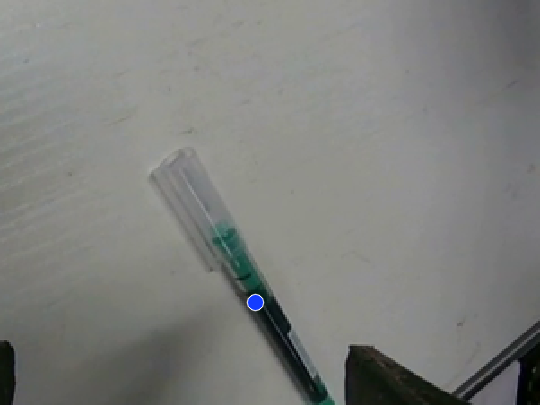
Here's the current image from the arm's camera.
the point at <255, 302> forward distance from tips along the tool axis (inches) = 2.1
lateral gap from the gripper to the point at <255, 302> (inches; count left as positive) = -1.0
